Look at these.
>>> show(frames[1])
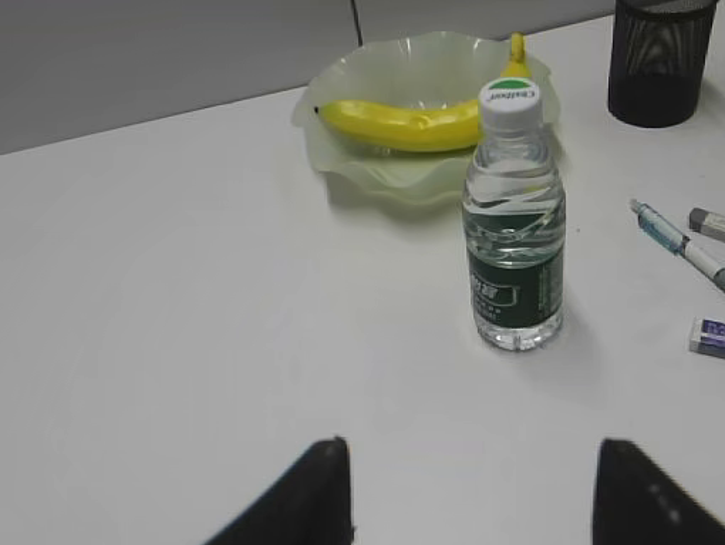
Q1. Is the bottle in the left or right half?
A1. right

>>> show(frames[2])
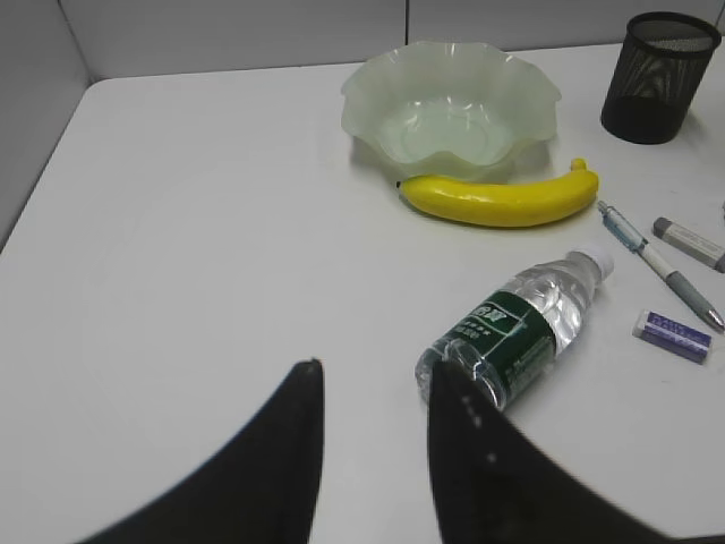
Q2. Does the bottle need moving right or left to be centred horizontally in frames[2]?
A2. left

